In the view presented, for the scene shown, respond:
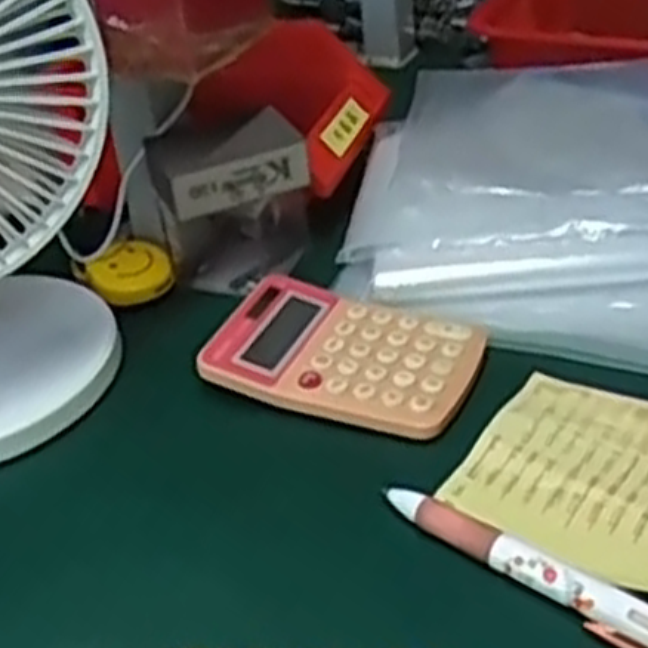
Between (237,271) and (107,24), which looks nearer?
(107,24)

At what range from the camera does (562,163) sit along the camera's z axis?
0.55 meters

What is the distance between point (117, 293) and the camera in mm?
570

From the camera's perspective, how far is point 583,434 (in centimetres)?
45.9

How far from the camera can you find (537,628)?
391 millimetres

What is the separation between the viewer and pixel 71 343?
0.53 meters

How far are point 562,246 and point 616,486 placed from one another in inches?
5.36

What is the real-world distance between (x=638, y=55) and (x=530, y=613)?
37.4cm

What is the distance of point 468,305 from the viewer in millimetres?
535

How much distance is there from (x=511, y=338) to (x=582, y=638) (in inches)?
6.58

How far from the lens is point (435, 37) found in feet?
2.75

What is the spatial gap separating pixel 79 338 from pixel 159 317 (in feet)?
0.18

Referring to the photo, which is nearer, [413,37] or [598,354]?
[598,354]

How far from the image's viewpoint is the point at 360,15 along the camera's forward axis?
842mm

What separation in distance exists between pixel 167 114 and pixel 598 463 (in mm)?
264

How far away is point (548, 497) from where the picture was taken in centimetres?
43.4

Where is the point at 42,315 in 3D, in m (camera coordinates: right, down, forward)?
(-0.135, -0.004, 0.553)

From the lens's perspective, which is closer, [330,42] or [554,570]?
[554,570]

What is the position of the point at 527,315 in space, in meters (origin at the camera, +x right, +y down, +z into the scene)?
(0.096, -0.004, 0.526)

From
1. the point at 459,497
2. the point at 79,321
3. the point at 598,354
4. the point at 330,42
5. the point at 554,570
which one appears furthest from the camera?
the point at 330,42

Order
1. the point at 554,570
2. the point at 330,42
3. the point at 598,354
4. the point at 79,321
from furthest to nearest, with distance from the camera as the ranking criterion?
the point at 330,42 → the point at 79,321 → the point at 598,354 → the point at 554,570

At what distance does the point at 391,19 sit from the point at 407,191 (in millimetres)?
287

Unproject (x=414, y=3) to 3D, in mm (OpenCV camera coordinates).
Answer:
(68, -241, 829)
